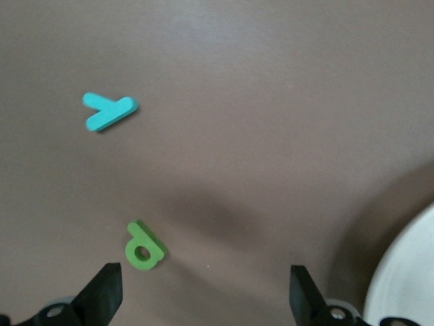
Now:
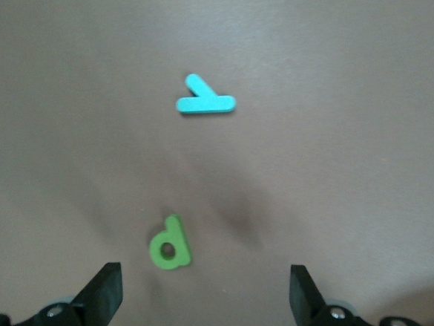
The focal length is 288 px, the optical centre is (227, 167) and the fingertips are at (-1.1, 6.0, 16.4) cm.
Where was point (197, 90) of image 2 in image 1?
[97, 106]
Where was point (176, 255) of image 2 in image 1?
[149, 253]
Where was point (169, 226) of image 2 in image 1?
[133, 232]
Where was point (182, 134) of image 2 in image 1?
[107, 149]
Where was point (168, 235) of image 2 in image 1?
[137, 239]
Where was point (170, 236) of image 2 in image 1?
[138, 240]
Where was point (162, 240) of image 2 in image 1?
[132, 246]
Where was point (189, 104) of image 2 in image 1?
[97, 121]
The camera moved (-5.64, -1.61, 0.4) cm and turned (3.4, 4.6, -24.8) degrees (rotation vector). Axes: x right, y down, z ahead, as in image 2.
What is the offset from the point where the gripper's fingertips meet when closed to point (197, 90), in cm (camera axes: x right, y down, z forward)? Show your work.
In image 1: (97, 106)
Lens distortion: small
Corrected for the turn = (97, 106) rotated by (-3.4, -4.6, 24.8) degrees = (107, 67)
Shift in x = 107 - 197 = -90 px
Pixels from centre = 107 - 227 = -120 px
Depth = (focal length · move right - pixels from centre · move ahead) / shift = (288 · (-5.64) - (-120) · 0.4) / (-90) = (-1624.32 - (-48)) / (-90) = -1576.32 / (-90) = 17.5 cm
Right of the camera = (x - centre x) · depth / focal length = (197 - 227) · 17.5 / 288 = -1.8 cm
Down from the camera = (y - centre y) · depth / focal length = (90 - 167) · 17.5 / 288 = -4.7 cm
Offset = (right, down, depth) - fingertips = (-1.8, -4.7, 17.5) - (-1.1, 6.0, 16.4) = (-0.7, -10.7, 1.1) cm
Between the fingers? no
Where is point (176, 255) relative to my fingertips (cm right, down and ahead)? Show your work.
In image 1: (149, 253)
Lens distortion: small
Corrected for the turn = (149, 253) rotated by (-3.4, -4.6, 24.8) degrees = (88, 226)
Shift in x = 88 - 176 = -88 px
Pixels from centre = 88 - 227 = -139 px
Depth = (focal length · move right - pixels from centre · move ahead) / shift = (288 · (-5.64) - (-139) · 0.4) / (-88) = (-1624.32 - (-55.6)) / (-88) = -1568.72 / (-88) = 17.8 cm
Right of the camera = (x - centre x) · depth / focal length = (176 - 227) · 17.8 / 288 = -3.2 cm
Down from the camera = (y - centre y) · depth / focal length = (255 - 167) · 17.8 / 288 = 5.4 cm
Offset = (right, down, depth) - fingertips = (-3.2, 5.4, 17.8) - (-1.1, 6.0, 16.4) = (-2.1, -0.6, 1.4) cm
Between the fingers? maybe
